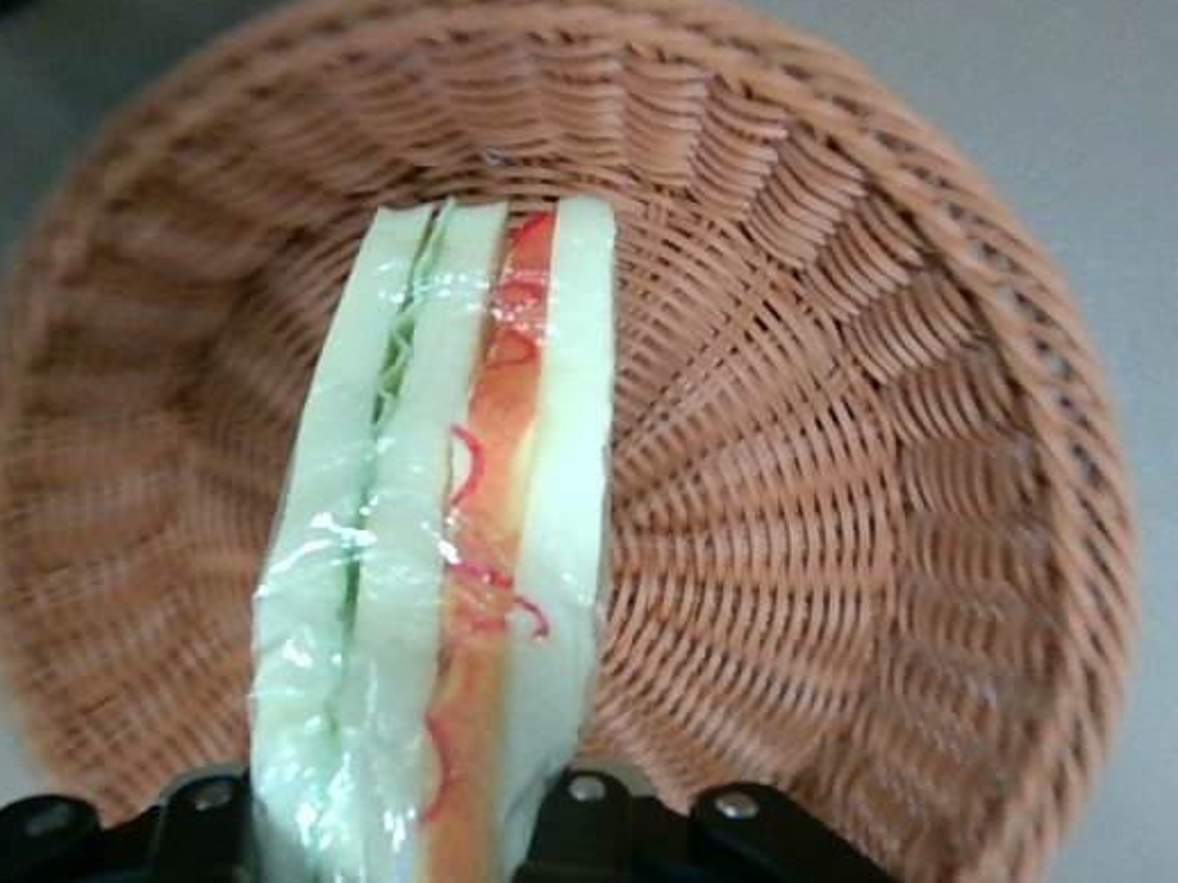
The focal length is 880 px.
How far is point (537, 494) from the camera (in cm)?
14.2
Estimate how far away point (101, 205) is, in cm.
21.6
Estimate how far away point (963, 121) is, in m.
0.222
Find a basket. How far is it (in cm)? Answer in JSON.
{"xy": [874, 540], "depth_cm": 23.2}
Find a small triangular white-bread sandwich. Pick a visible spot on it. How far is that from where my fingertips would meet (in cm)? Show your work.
Where the fingertips would meet: pixel (464, 715), depth ≈ 16.3 cm
Small triangular white-bread sandwich: pixel (428, 597), depth ≈ 13.2 cm
Forward = object depth - fingertip depth = 13.2 - 16.3 = -3.1 cm
Right of the fingertips ≈ -0.3 cm
Down from the fingertips ≈ -2.8 cm
Distance = √(forward² + right² + down²) = √((-3.1)² + (-0.3)² + (-2.8)²) = 4.2 cm
